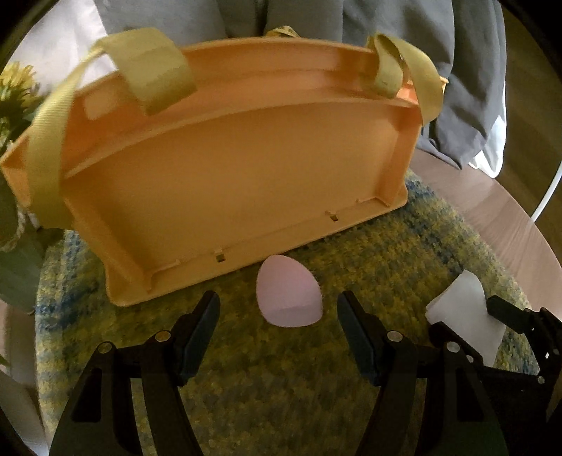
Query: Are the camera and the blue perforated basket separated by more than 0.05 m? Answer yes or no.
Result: No blue perforated basket in view, so I can't say.
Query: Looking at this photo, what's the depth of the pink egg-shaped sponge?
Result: 0.114 m
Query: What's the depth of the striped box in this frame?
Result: I can't answer that: there isn't a striped box in the photo.
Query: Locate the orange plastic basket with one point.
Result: <228, 175>
